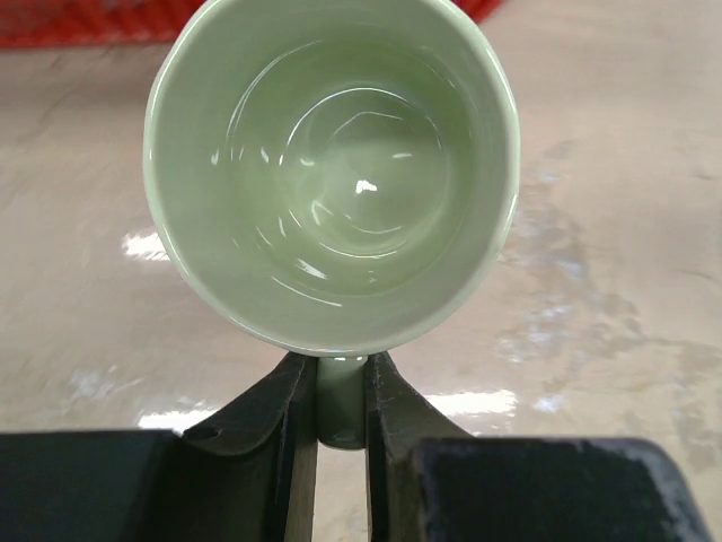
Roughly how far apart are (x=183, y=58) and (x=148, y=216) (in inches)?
8.17

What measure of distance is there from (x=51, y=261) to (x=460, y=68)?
28.0 centimetres

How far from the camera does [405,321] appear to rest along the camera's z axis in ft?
0.346

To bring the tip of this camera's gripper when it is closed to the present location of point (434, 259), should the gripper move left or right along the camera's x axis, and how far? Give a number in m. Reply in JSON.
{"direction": "right", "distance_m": 0.027}

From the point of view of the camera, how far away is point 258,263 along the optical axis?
132 millimetres

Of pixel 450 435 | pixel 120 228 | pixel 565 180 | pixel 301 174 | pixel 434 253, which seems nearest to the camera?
pixel 450 435

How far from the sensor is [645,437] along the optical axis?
33.9 cm

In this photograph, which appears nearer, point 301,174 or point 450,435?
point 450,435

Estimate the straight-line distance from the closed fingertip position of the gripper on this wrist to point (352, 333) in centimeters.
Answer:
4.1

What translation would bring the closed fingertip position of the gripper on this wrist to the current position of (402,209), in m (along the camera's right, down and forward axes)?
(0.020, -0.047, 0.002)

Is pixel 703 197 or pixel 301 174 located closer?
pixel 301 174

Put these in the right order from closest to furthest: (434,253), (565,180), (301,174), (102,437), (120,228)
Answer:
(102,437) < (434,253) < (301,174) < (120,228) < (565,180)

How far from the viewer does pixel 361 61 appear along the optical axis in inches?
5.16

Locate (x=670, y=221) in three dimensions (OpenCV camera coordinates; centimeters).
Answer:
(24.3, -4.2, 35.0)

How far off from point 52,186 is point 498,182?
290 millimetres

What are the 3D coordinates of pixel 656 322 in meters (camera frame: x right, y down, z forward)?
(0.228, 0.038, 0.344)

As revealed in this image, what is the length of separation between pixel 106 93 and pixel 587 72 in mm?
350

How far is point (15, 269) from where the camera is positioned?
27.0 cm

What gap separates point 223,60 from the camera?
0.113 metres

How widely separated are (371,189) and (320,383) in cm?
6.8

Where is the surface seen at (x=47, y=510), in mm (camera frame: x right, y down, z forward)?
(-22, 16, 30)

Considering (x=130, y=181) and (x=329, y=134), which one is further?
(x=130, y=181)

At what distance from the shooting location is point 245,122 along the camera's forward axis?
0.133m

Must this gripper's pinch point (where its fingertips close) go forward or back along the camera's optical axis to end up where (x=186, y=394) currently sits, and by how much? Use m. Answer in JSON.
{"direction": "forward", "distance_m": 0.136}

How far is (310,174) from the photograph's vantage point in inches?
5.91

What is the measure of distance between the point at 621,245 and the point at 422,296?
29.5cm

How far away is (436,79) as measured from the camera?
0.124 metres
